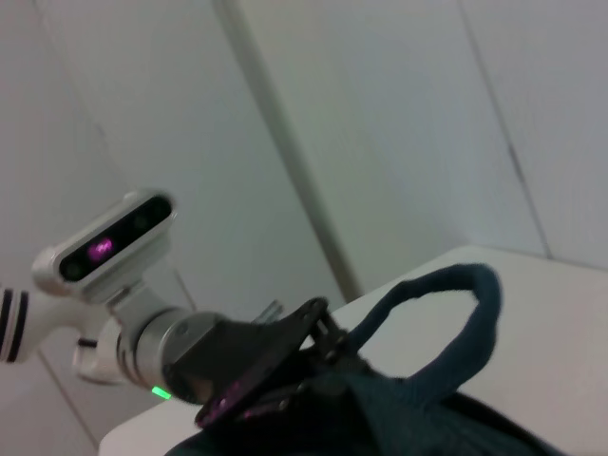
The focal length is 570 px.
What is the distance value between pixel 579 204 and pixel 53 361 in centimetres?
109.8

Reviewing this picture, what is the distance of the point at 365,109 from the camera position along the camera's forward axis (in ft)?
2.800

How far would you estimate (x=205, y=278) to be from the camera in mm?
1204

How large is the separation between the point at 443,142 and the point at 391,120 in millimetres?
104

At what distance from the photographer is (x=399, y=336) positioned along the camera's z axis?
2.138 ft

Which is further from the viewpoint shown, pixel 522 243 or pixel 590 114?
pixel 522 243

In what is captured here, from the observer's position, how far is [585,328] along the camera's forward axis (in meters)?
0.530

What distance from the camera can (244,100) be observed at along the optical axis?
1169mm

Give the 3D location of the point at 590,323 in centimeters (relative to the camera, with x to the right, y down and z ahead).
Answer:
(25.7, 8.6, 53.3)

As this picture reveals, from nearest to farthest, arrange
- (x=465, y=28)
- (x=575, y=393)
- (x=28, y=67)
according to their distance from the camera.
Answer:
(x=575, y=393), (x=465, y=28), (x=28, y=67)

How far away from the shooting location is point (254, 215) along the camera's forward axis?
119.4 cm

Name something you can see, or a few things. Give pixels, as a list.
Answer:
- bag (389, 418)

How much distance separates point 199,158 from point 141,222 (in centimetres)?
82.8

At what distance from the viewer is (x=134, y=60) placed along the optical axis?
1150 mm

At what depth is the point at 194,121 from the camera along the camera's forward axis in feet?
3.828

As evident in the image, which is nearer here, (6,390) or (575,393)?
(575,393)

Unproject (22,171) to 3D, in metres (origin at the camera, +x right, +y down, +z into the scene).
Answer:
(-0.576, -0.118, 1.161)

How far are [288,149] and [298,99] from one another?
15.5 cm
